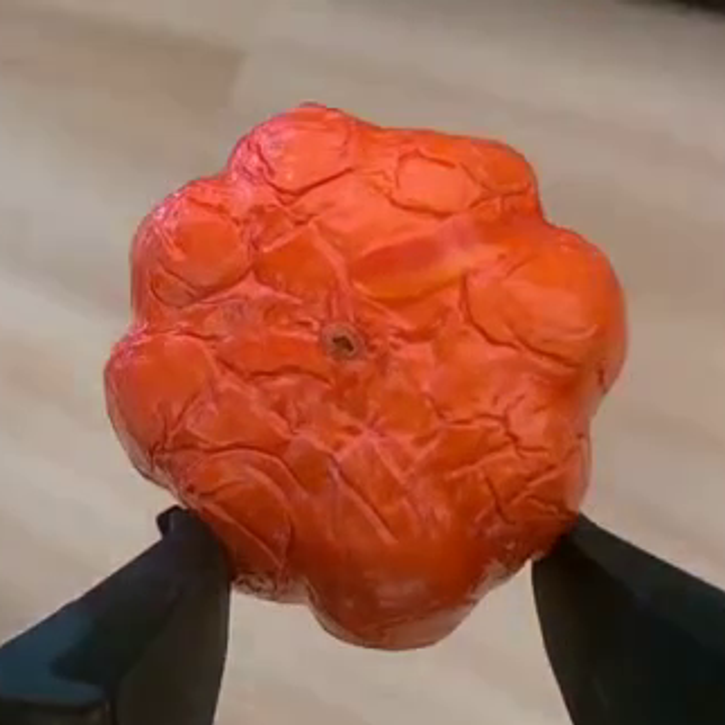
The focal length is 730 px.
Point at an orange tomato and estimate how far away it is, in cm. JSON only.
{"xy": [363, 368], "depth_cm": 9.1}
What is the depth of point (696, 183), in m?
0.19
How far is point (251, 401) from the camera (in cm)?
9.4
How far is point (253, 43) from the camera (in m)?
0.23
